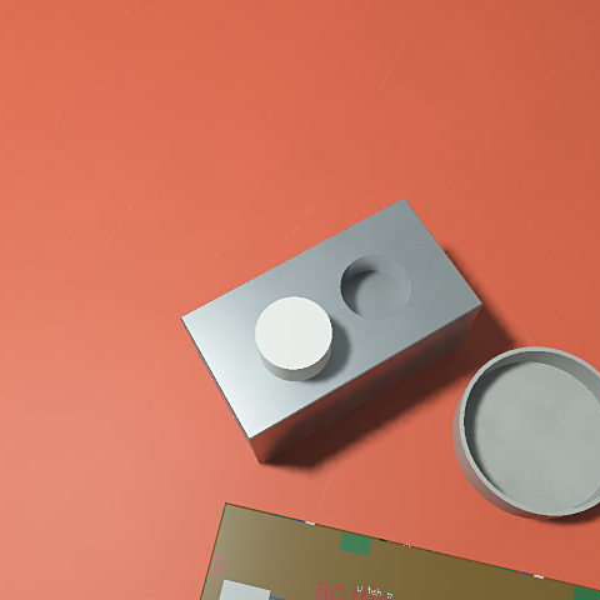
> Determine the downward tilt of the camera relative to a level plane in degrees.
68
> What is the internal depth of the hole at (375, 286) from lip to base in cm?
1.6
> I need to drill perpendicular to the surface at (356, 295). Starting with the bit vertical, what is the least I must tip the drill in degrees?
0
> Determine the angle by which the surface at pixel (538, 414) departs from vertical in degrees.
90
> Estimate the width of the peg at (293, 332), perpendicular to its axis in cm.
3.0
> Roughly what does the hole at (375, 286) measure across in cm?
3.0
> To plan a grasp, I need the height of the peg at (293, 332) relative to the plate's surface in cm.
1.6
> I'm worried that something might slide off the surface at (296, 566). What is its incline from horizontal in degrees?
0
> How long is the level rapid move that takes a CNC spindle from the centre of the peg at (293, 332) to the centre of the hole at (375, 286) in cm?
4.2
